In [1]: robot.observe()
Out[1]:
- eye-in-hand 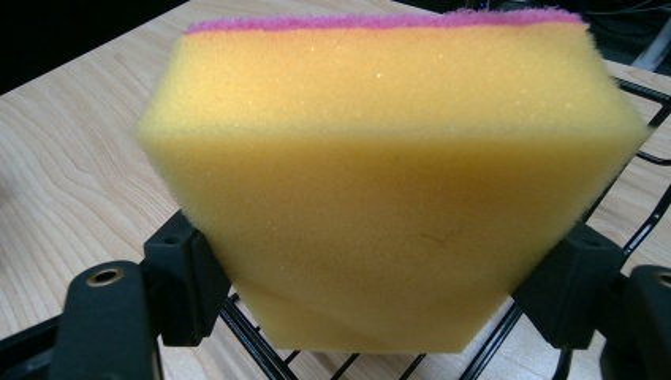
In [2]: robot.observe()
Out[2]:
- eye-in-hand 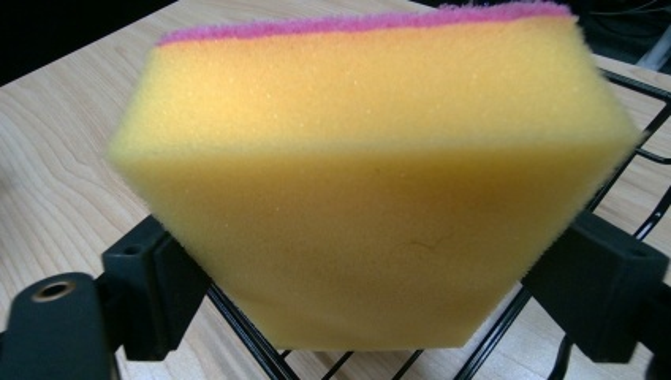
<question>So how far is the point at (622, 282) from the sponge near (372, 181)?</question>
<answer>5.6 centimeters.</answer>
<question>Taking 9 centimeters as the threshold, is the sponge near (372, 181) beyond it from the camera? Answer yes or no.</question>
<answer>No.</answer>
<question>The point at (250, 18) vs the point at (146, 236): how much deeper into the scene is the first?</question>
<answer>30.8 centimeters.</answer>
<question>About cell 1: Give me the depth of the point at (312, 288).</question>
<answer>7.4 centimeters.</answer>
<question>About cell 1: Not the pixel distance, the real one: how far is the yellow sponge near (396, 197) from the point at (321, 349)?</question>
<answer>8.5 centimeters.</answer>
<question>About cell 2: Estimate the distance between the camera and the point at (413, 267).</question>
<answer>6.0 centimeters.</answer>
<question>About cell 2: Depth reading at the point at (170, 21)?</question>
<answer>39.0 centimeters.</answer>
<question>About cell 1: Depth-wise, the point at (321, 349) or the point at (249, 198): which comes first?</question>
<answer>The point at (249, 198).</answer>
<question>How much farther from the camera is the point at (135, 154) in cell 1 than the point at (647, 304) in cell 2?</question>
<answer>20.4 centimeters.</answer>
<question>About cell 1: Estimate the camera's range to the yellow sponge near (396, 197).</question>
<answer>4.7 centimeters.</answer>
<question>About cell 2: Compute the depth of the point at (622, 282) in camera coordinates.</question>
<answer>6.3 centimeters.</answer>
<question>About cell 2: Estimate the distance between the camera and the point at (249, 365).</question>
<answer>16.2 centimeters.</answer>
